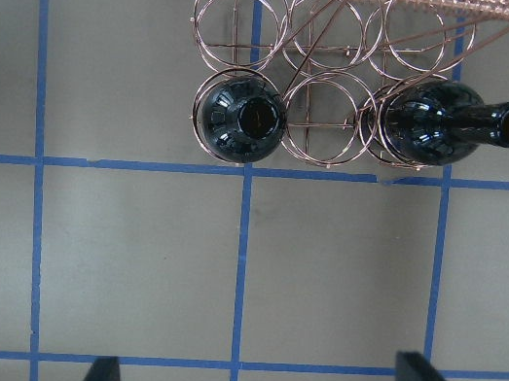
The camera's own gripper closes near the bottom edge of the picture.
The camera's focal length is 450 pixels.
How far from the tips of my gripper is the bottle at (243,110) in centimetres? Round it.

about 16 centimeters

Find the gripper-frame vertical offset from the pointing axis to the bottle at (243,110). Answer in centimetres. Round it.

up 10 centimeters

